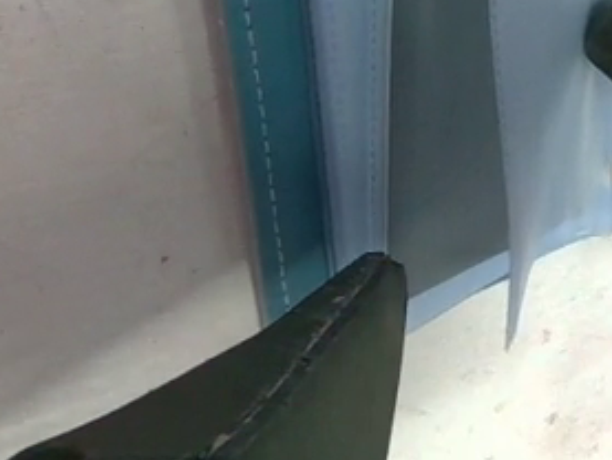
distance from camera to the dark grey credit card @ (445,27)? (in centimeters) Close to 16.1 cm.
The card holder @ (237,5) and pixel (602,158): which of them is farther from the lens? Looks like pixel (602,158).
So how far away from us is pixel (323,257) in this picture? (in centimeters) Around 17.3 cm.
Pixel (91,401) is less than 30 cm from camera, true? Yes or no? yes
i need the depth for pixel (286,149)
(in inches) 6.3 in from the camera.
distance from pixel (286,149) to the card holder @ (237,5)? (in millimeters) Estimated: 26 mm.
